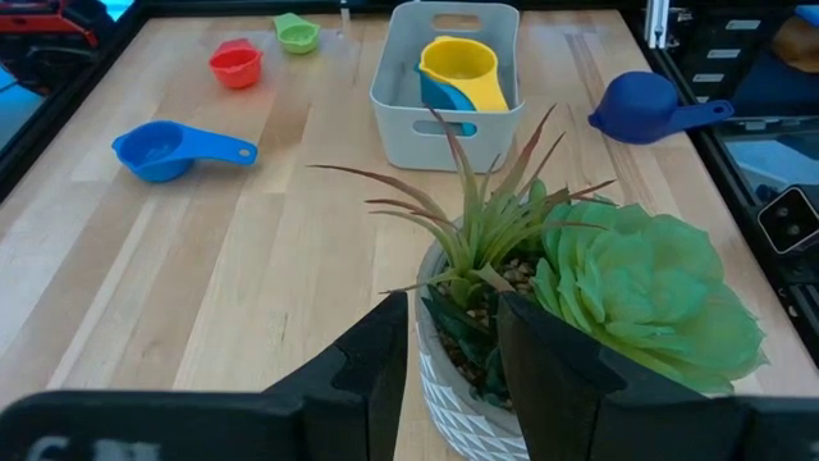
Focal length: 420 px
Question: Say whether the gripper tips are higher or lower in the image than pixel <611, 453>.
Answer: Higher.

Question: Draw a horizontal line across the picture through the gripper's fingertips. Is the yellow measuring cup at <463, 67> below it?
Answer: No.

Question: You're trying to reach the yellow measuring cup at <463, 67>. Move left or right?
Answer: Right.

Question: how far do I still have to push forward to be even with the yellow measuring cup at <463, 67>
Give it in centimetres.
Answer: 38.5 centimetres.

